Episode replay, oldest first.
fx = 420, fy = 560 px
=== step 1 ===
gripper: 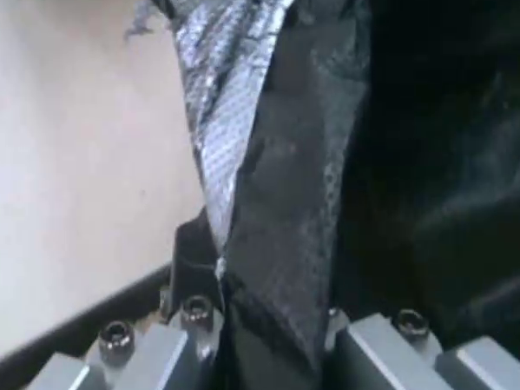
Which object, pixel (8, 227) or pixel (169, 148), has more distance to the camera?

pixel (169, 148)

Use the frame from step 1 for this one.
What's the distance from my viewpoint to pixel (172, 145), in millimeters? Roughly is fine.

547 mm

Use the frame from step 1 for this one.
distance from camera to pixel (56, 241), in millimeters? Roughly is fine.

514 mm

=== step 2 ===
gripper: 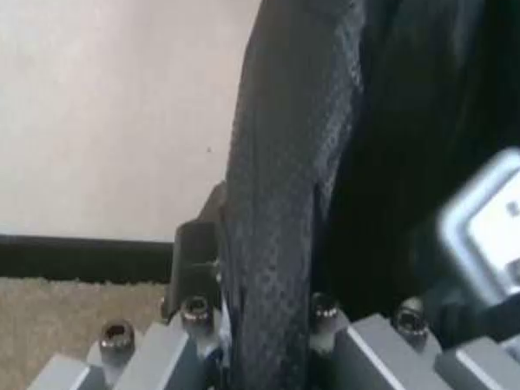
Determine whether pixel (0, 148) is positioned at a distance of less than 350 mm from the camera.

nope

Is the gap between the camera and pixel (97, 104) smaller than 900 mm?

yep

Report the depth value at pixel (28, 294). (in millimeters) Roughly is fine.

523 mm

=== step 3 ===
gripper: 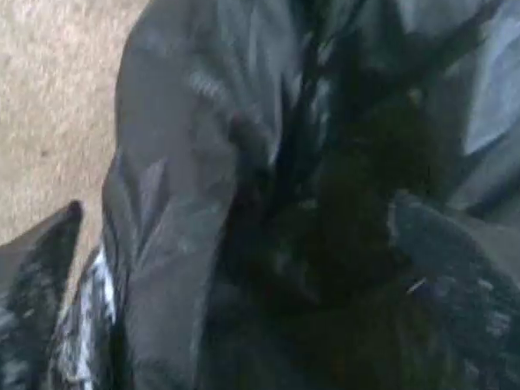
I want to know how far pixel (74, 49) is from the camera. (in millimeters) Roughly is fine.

407 mm

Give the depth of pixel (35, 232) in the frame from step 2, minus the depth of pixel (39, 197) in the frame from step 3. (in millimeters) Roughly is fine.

159 mm

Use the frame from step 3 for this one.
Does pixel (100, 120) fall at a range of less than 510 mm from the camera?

yep

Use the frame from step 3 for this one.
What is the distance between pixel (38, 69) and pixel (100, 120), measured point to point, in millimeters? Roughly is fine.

70 mm

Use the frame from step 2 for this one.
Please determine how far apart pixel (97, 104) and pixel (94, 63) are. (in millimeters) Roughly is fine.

37 mm

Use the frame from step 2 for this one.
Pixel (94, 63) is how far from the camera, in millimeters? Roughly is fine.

416 mm

